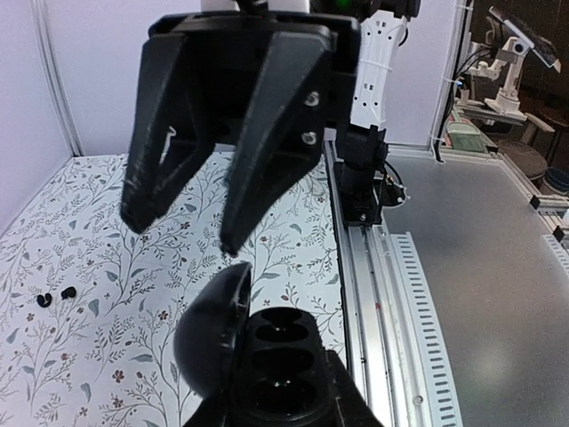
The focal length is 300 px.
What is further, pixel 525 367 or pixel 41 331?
pixel 41 331

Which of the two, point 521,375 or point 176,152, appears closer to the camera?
point 176,152

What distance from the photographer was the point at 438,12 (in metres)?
0.516

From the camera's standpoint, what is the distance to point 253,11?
116mm

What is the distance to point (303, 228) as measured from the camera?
0.507 m

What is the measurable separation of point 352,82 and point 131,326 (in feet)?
1.281

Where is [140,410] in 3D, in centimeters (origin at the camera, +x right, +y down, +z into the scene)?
(-16.0, 22.9, 26.8)

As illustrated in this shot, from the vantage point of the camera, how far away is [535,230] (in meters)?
0.490

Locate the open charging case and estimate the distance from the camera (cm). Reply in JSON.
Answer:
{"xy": [272, 349], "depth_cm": 8.4}

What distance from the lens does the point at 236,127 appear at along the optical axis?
0.480 ft

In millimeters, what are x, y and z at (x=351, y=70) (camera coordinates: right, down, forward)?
(31, -61, 123)

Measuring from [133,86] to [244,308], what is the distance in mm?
755

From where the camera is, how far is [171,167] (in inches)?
4.83

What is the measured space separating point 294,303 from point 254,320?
12.16 inches

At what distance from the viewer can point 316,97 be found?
10.9cm

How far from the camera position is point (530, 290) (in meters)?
0.381

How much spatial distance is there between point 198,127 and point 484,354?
0.424 m

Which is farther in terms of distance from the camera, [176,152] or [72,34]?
[72,34]
